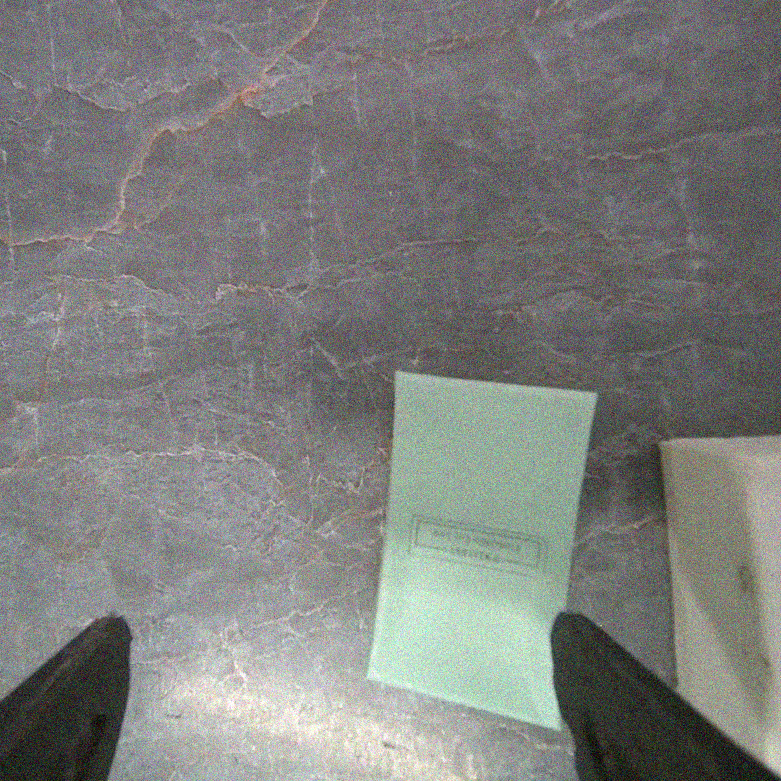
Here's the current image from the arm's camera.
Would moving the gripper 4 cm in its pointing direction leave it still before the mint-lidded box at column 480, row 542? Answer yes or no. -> No
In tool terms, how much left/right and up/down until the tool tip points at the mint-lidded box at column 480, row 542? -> 3.5 cm to the right and 0.4 cm up
